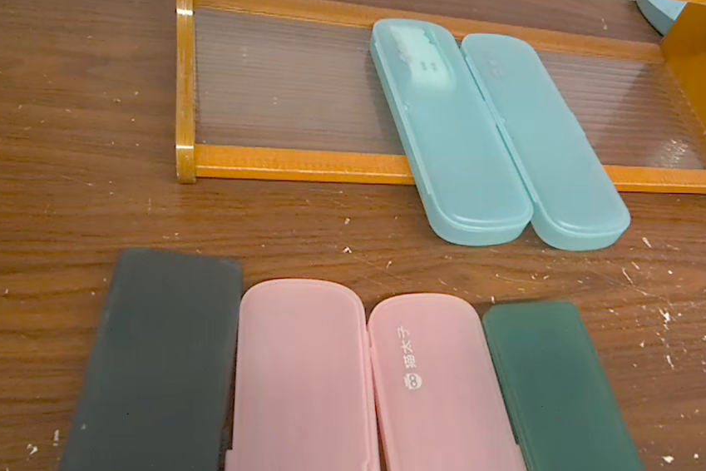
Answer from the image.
Q1. What's the depth of the end teal case at (581, 215) in this frame? I need it in centimetres. Return JSON.
A1. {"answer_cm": 39.7}

Q2. What's the overall length of the end teal case at (581, 215)? I need it in centimetres. Return JSON.
A2. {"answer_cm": 20.4}

